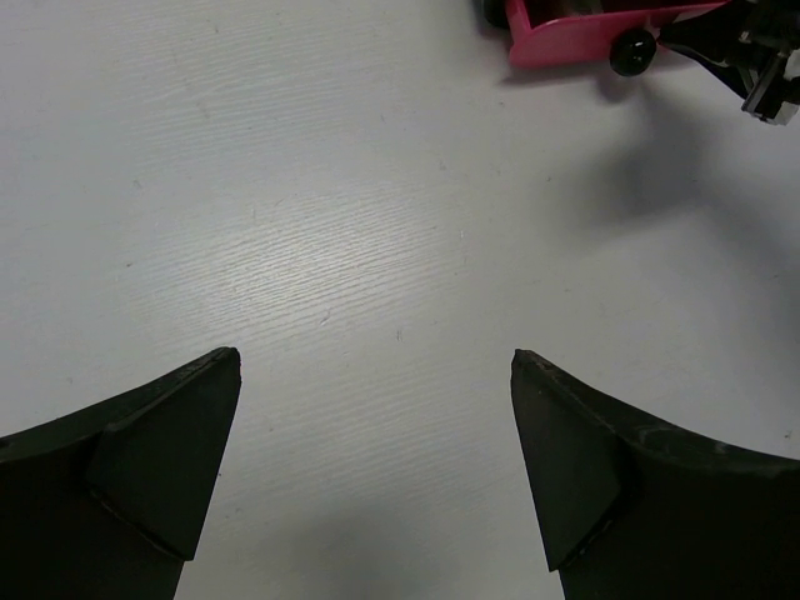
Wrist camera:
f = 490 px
Suppose you drive the end effector forward by 100 mm. Would you still come up short of the open drawer at column 575, row 35?
=> Yep
I need to line up with the open drawer at column 575, row 35. How far sideways?
=> 128 mm right to line up with the open drawer at column 575, row 35.
